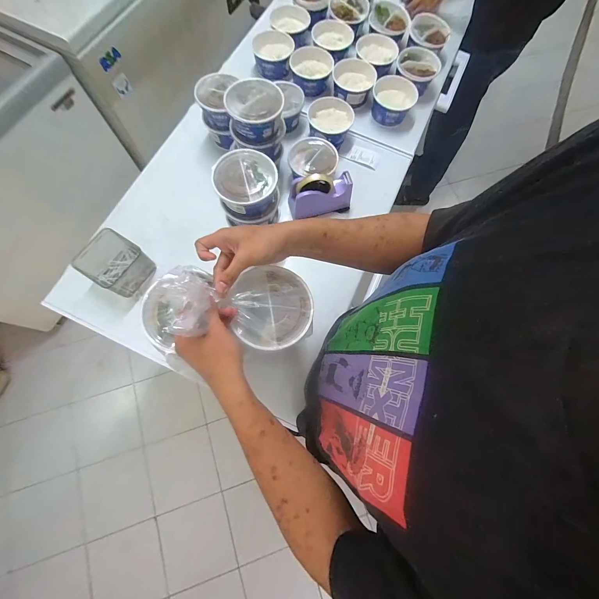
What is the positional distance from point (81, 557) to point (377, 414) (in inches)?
66.79

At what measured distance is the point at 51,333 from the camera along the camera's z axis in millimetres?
1437

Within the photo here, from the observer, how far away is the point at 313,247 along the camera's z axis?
415mm

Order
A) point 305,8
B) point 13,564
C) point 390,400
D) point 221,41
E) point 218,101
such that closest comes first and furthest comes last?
point 390,400, point 218,101, point 305,8, point 13,564, point 221,41

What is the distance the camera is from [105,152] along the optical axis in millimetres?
1246

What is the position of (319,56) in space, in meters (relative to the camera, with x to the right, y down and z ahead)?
(0.062, -0.743, 0.868)

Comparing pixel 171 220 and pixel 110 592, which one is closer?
pixel 171 220

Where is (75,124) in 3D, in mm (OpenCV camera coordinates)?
(-887, -693, 1124)

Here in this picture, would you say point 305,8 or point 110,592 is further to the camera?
point 110,592

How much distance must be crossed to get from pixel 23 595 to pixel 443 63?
97.91 inches

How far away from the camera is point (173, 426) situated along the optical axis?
55.07 inches

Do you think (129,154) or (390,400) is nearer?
(390,400)

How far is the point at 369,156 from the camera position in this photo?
2.732 ft

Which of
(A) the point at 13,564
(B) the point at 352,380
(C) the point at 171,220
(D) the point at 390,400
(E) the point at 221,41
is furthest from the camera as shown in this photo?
(E) the point at 221,41

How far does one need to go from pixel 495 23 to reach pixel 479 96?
298 mm

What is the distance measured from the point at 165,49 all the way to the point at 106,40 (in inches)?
10.36

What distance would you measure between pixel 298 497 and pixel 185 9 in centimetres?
179.7

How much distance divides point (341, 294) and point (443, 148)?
1.251 m

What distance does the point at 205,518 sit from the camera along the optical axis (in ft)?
4.259

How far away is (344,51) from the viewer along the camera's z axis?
89.0cm

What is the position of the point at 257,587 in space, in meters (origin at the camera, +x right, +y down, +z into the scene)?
(-0.181, 1.231, 1.211)

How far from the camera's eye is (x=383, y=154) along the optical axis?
84.5 cm

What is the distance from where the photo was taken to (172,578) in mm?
1225
